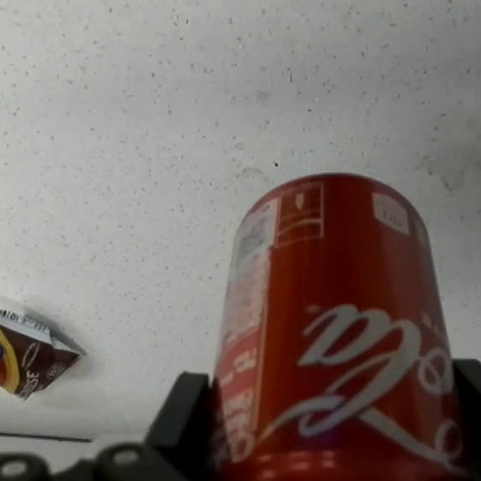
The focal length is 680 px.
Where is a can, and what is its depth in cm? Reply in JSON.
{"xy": [335, 446], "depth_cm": 12.7}
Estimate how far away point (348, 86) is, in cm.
46.7
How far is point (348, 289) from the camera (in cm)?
15.5
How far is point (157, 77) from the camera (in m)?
0.490
